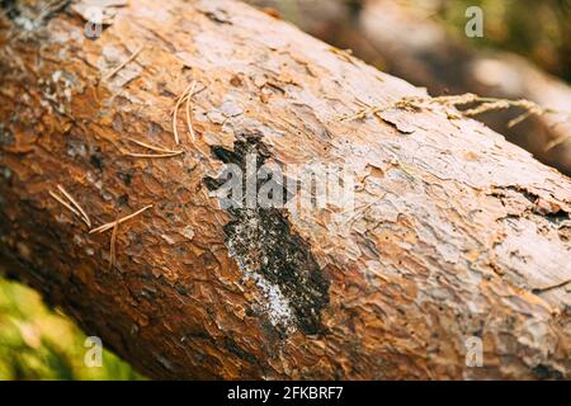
(1) Any idea how far the spot at (155, 281) is from the pine needle at (177, 111)?
Solution: 0.118 m.
(2) How far is the spot at (155, 281) from me, looking through this camera?
Solution: 0.592 m.
(3) What is the depth value of the pine needle at (177, 111)?
Solution: 0.608 m.
(4) what depth is the spot at (66, 72) at
Solution: 0.639 m.
(5) What's the distance from my viewpoint to the spot at (344, 121)?
Solution: 0.594 m.
(6) what depth is the spot at (244, 140) at
Solution: 0.587 m.
